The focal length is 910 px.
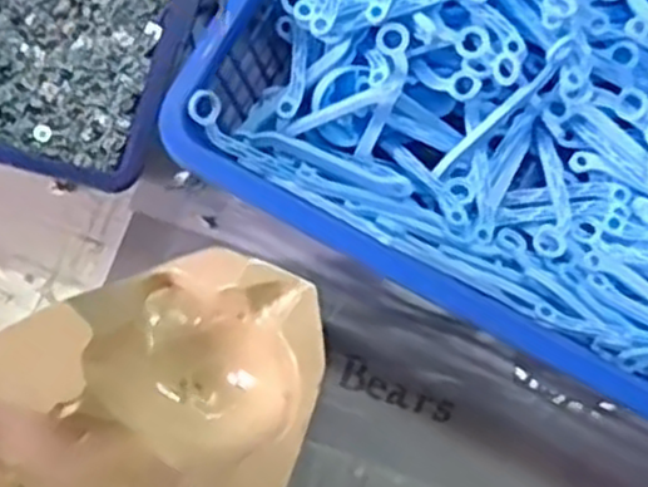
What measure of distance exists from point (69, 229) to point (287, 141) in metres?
0.11

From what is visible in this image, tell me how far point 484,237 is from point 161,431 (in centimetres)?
16.1

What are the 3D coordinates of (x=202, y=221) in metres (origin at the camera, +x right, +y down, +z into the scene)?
(-0.055, -0.010, 0.410)

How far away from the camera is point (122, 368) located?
35.1cm

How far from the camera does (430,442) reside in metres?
0.39

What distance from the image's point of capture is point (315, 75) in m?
0.40

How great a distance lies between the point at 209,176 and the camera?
375 millimetres

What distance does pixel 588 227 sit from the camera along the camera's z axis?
0.41 m

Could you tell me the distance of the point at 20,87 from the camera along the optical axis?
39.5cm

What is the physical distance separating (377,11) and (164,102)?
3.80 inches

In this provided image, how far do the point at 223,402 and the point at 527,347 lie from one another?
0.13 meters

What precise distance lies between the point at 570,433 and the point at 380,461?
8.2 cm

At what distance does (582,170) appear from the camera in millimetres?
423

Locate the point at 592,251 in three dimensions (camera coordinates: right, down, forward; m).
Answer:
(0.113, 0.004, 0.407)

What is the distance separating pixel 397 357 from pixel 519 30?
0.15 meters

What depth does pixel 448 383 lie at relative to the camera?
1.324 feet

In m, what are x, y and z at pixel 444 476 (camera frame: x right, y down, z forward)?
(0.049, 0.096, 0.384)

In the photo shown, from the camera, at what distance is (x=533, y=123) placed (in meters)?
0.42
